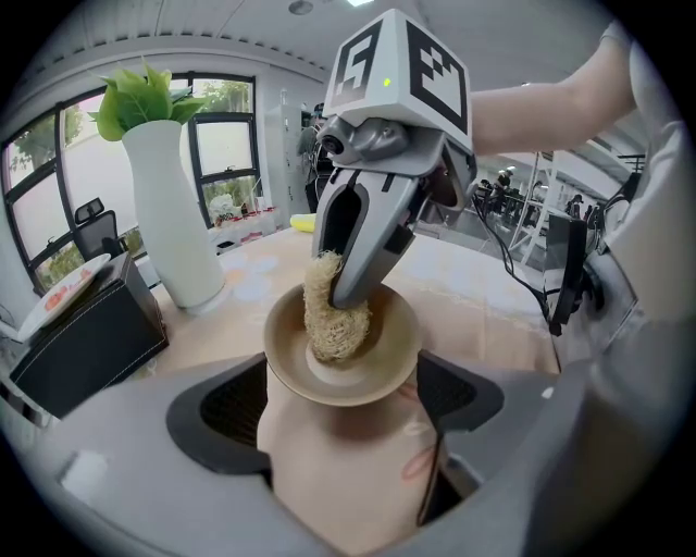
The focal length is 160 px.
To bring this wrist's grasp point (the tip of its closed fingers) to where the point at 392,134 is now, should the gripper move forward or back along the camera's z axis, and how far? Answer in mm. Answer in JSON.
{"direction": "back", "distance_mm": 19}

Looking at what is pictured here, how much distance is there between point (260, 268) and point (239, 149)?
275.1 centimetres

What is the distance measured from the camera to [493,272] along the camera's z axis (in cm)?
26.5

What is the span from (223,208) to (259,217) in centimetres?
51.5

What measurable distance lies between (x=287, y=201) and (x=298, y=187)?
0.873 feet

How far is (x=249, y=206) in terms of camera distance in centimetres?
214.2

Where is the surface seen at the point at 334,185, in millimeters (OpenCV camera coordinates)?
(-8, -81, 138)

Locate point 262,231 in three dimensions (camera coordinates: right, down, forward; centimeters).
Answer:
(-113.2, -61.4, 214.2)

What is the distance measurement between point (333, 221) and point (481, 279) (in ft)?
0.938

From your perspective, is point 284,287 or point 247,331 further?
point 284,287

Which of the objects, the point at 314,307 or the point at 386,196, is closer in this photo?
the point at 386,196

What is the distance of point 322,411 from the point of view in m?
0.097

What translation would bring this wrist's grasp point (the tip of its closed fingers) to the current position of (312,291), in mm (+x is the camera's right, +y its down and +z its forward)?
(-32, -40, 19)

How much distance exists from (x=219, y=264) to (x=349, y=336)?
0.720 feet

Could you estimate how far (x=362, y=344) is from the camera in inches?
5.73

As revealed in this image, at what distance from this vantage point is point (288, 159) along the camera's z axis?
1831mm

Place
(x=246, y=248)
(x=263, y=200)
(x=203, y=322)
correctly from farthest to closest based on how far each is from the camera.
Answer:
(x=263, y=200)
(x=246, y=248)
(x=203, y=322)

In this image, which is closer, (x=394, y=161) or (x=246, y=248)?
(x=394, y=161)

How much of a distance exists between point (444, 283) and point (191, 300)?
1.210ft

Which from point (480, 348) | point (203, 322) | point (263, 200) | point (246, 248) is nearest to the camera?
point (480, 348)

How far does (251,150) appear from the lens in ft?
6.362

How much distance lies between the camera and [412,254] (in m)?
0.319

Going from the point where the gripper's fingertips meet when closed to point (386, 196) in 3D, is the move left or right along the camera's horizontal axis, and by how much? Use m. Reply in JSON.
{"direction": "right", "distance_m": 0.022}

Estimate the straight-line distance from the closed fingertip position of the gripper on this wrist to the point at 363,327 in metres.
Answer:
0.035

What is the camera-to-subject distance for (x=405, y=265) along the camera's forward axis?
0.278 meters

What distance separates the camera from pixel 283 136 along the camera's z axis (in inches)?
64.03

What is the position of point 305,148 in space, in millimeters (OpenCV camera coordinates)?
(-517, -1733, 1893)
